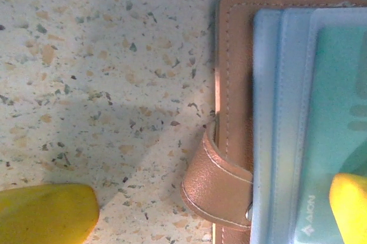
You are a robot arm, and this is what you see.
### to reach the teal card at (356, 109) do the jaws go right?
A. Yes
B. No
A

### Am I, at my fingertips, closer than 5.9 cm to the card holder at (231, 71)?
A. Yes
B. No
A

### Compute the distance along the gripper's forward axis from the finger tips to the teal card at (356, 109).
0.007 m.

